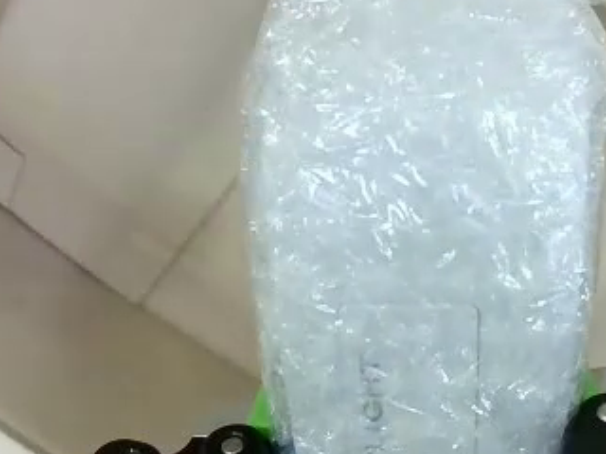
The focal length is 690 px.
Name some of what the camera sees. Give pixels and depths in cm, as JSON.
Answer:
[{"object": "wrapped clock", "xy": [430, 256], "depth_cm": 9.3}]

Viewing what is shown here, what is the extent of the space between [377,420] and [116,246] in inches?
9.52

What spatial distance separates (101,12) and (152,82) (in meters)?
0.036

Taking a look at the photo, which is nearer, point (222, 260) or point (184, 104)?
point (184, 104)

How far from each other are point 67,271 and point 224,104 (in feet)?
0.407

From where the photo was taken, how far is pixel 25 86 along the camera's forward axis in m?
0.285

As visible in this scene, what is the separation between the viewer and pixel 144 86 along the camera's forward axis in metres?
0.275

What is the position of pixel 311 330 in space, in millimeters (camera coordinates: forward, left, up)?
(101, -1, -15)

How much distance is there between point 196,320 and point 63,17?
158mm

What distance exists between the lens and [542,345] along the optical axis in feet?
0.321

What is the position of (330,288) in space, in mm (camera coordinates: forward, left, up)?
(98, -4, -9)

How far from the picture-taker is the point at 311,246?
0.097 metres

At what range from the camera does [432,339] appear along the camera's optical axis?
3.87 inches

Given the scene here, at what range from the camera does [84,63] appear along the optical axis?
0.900ft

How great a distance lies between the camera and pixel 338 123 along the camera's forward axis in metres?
0.091

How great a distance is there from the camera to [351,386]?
0.340ft

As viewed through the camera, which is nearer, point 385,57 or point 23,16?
point 385,57

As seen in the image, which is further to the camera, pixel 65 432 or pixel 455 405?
pixel 65 432
